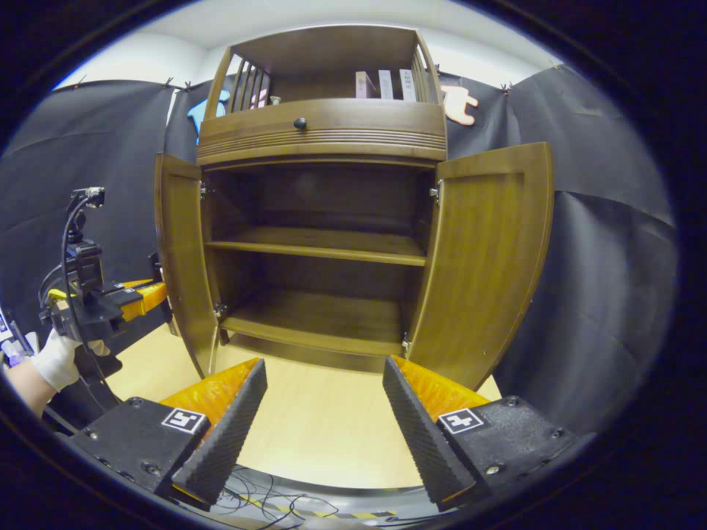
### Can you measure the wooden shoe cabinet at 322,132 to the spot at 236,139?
Just about 0.197 meters.

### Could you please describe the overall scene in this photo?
A brown cabinet with two open doors and empty inner shelves stands on a light-coloured surface, with dark fabric hung behind and beside it. A few small boxes rest in the open compartment at the top, above a drawer with a round dark knob. Two black and orange gripper jaws extend from the bottom of the view, and a gloved hand holds a similar device on the left.

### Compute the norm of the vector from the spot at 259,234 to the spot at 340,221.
Estimated: 0.288 meters.

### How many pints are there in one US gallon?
Eight pints.

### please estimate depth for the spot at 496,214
About 0.225 meters.

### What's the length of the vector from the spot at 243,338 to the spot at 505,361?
Roughly 1.167 meters.

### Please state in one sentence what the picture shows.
The picture shows a wide-angle view of a gripper facing an open, empty brown cabinet, with a second gripper device held by a gloved hand on the left.

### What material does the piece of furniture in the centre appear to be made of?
It appears to be made of wood.

